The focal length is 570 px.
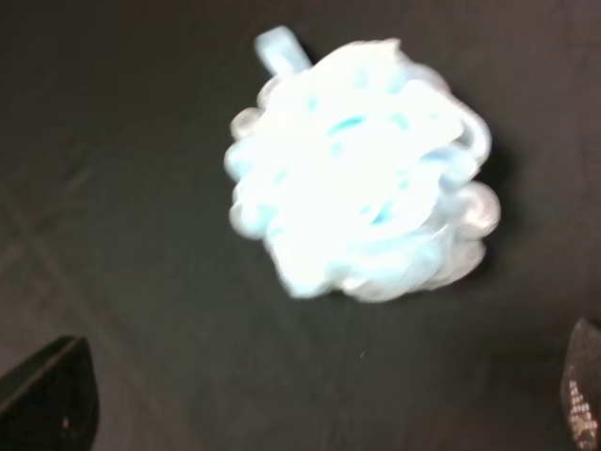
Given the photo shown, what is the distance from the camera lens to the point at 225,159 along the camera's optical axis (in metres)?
0.386

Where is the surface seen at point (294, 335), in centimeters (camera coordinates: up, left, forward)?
(-6.8, 0.4, 35.6)

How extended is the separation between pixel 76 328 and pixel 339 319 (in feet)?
0.550

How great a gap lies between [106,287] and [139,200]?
60 millimetres

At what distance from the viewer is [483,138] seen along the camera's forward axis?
0.297 meters

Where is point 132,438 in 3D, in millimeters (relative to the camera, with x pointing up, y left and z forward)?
(-129, 102, 353)

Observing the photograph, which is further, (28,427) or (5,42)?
(5,42)

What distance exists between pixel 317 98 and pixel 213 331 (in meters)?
0.164

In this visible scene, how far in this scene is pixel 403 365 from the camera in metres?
0.346

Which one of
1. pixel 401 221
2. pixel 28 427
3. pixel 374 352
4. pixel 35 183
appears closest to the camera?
pixel 28 427

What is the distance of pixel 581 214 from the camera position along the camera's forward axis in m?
0.355

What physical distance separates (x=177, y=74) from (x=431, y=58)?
174 millimetres

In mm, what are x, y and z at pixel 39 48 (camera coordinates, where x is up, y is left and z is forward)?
(126, 186, 417)

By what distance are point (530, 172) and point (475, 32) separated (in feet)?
0.334

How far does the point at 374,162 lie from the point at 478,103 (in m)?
0.139

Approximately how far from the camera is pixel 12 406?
93 mm

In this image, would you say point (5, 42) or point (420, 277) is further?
point (5, 42)

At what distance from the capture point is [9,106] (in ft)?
1.344

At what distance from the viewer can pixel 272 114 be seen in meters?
0.296

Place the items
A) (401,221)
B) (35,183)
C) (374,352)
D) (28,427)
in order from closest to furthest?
(28,427)
(401,221)
(374,352)
(35,183)

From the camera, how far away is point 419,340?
0.348m

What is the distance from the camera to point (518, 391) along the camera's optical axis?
1.107 ft

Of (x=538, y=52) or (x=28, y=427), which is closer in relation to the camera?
(x=28, y=427)
